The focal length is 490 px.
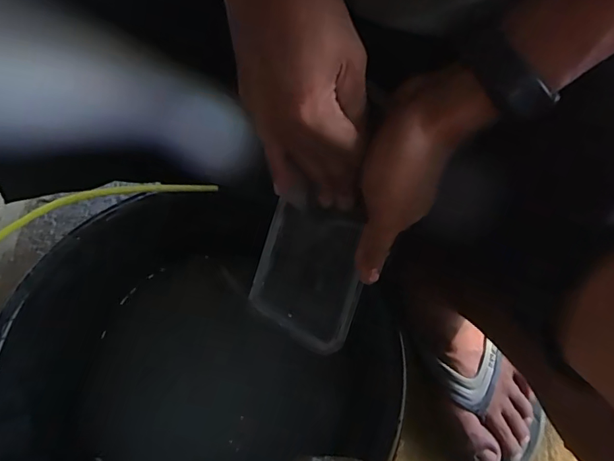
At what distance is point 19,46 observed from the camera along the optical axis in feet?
1.31

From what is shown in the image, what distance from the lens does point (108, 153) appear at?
433 millimetres

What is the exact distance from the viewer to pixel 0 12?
394 mm

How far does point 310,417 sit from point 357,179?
22.2 cm

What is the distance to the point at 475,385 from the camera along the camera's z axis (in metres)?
0.46

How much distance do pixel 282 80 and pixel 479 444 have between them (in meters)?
0.38

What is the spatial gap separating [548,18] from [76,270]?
364 millimetres

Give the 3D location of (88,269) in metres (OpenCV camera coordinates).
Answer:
(-0.171, 0.030, 0.394)

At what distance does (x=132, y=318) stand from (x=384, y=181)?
25.0 cm

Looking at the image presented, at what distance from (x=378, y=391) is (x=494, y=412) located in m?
0.19

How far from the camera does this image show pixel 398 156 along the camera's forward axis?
0.960 ft

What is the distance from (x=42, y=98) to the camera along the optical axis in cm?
41.5

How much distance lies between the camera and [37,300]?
0.37 metres

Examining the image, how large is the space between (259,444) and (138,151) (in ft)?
0.90

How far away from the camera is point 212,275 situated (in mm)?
445

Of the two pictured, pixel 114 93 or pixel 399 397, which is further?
pixel 114 93

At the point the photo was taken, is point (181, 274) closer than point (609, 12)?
No

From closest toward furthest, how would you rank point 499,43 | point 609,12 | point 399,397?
point 609,12
point 499,43
point 399,397

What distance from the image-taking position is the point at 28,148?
41.1 centimetres

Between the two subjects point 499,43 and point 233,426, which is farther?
point 233,426

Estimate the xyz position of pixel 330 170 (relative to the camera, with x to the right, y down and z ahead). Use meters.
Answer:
(0.016, -0.041, 0.333)

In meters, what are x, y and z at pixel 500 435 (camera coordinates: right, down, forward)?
(0.183, 0.194, 0.457)

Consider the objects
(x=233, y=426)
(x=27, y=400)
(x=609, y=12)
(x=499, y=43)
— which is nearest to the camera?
(x=609, y=12)
